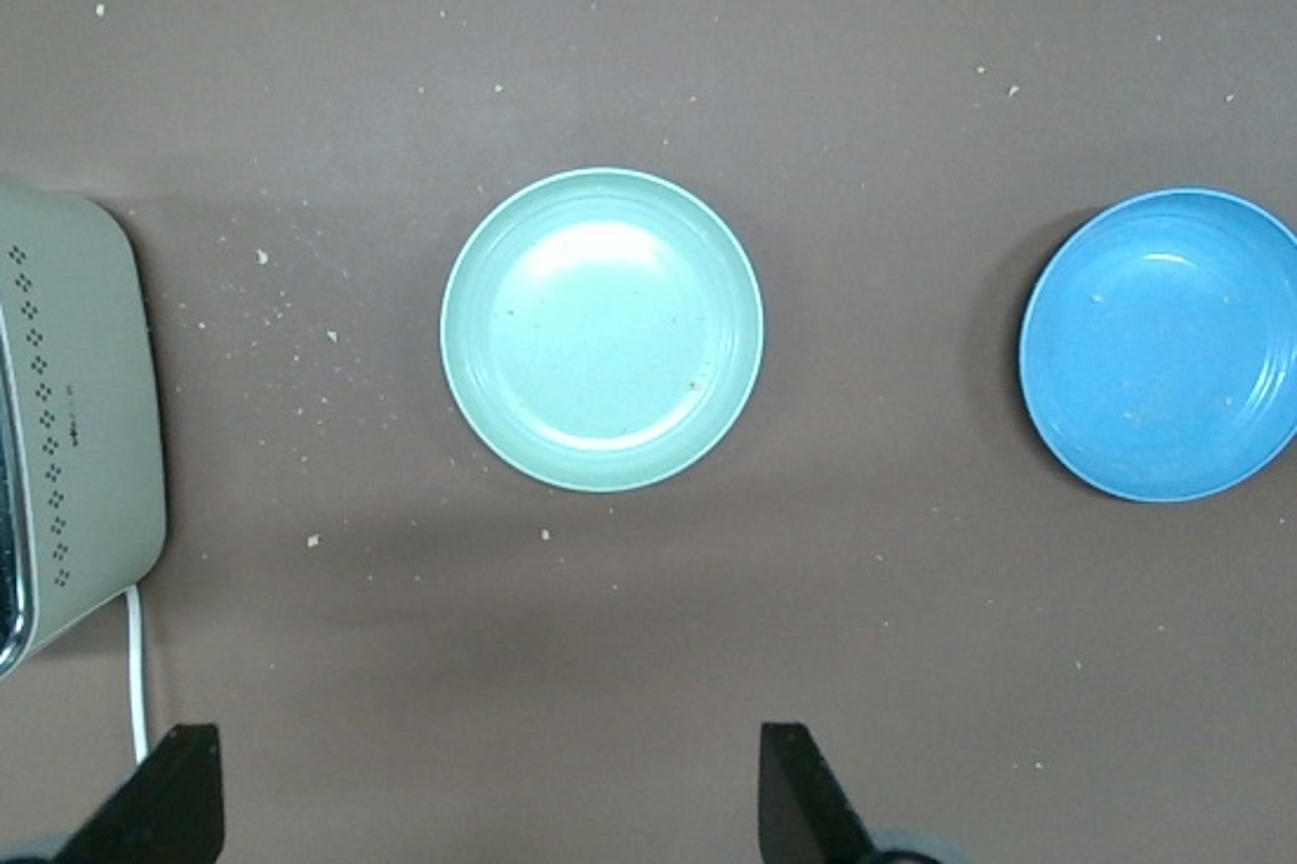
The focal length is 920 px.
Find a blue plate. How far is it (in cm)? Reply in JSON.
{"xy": [1159, 340], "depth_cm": 59.1}
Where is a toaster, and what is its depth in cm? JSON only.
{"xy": [12, 281], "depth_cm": 42.4}
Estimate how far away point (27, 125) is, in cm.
56.6
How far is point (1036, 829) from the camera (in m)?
0.634
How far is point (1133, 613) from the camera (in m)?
0.618
